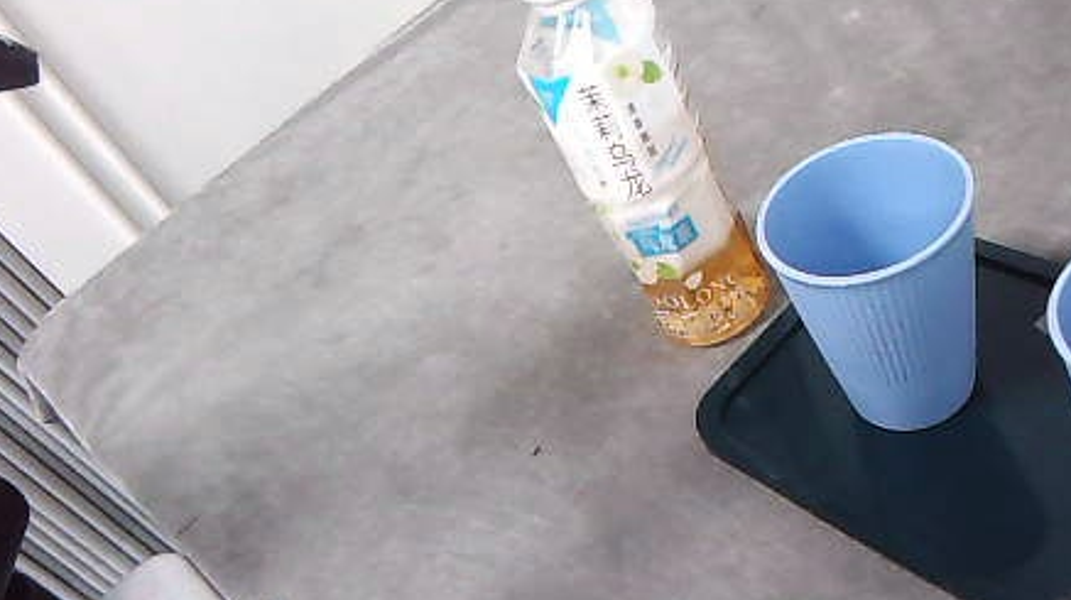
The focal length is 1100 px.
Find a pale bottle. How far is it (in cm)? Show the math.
Location: (631, 145)
Edges: (564, 163), (690, 109)
Size in pixels = sqrt((690 - 564)^2 + (163 - 109)^2) = 137 px
True size ≈ 5.8 cm
Distance = focal length * true size / size in pixels = 1100 * 5.8 / 137 = 46.6 cm
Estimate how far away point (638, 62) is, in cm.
44.0
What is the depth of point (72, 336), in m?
0.784
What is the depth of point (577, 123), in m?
0.446
